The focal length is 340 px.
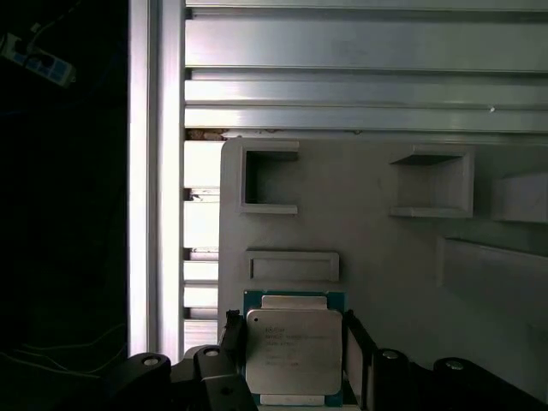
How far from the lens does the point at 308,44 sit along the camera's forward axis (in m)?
0.22

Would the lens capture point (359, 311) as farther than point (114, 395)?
Yes

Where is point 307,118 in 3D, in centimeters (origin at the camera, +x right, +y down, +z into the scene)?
(2.3, -6.2, 22.4)

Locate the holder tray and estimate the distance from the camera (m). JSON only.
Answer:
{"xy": [385, 247], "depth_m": 0.219}

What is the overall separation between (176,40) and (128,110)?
0.06m

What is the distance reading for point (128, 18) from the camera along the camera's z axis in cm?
22.3

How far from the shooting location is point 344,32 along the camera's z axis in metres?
0.22

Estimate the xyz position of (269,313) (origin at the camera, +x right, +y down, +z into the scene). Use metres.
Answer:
(-0.001, 0.044, 0.147)

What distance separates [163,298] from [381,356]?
0.16 m

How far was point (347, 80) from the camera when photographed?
0.734ft

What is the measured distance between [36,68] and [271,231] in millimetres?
1192

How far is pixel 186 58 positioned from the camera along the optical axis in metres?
0.22

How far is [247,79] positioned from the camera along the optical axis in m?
0.23

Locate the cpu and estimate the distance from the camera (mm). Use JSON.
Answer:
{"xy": [293, 351], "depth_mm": 146}

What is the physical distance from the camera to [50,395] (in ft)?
3.54

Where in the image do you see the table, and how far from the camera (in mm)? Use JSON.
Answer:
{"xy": [342, 68], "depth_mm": 223}

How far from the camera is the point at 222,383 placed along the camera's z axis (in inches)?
3.45

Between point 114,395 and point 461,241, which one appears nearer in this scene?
point 114,395

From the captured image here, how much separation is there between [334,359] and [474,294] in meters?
0.09
